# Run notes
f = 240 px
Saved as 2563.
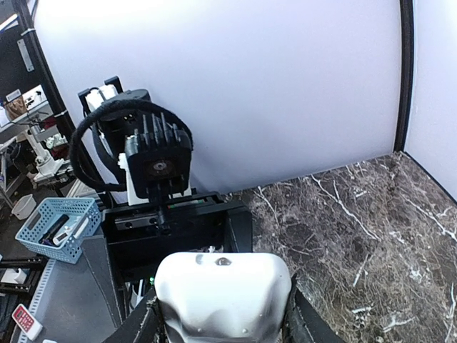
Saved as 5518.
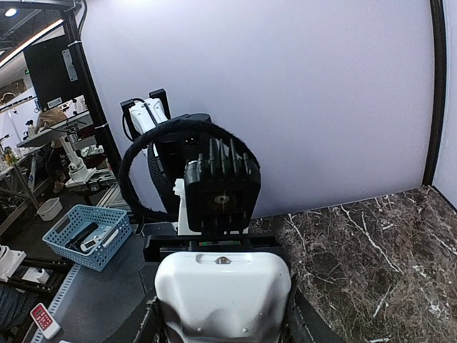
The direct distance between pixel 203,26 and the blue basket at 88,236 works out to 760 millimetres.
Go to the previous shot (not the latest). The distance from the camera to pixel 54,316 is 440 millimetres.
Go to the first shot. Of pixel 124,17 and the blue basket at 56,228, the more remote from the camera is the blue basket at 56,228.
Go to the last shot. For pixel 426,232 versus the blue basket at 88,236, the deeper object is the blue basket at 88,236.
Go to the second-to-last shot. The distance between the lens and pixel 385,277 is 380 millimetres.
